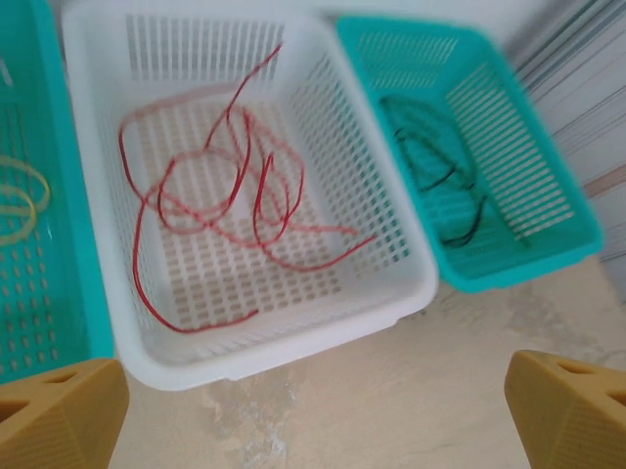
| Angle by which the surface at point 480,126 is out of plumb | 13° |
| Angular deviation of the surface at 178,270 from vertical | 89° |
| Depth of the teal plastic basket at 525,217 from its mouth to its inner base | 0.10 m |
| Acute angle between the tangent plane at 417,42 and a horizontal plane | 75° |
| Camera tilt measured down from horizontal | 60° |
